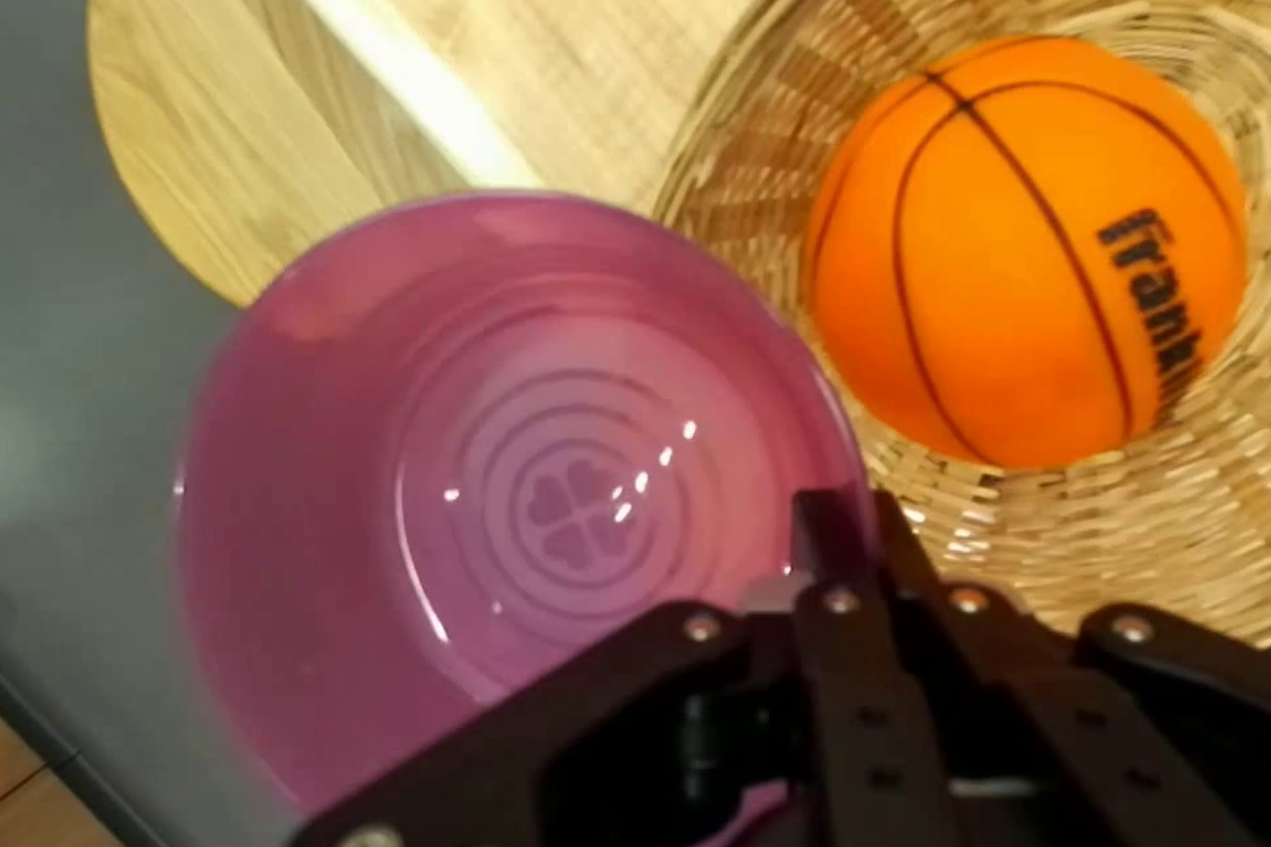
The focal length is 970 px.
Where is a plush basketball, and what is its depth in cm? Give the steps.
Location: (1023, 249)
Opposite edges: (931, 447), (1124, 59)
Span in the image = sqrt((1124 - 931)^2 + (447 - 59)^2) = 433 px
True span ≈ 8.1 cm
Distance from the camera = focal length * true span / span in the image = 970 * 8.1 / 433 = 18.1 cm
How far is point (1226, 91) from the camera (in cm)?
22.5
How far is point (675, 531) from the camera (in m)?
0.185
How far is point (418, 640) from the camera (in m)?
0.194
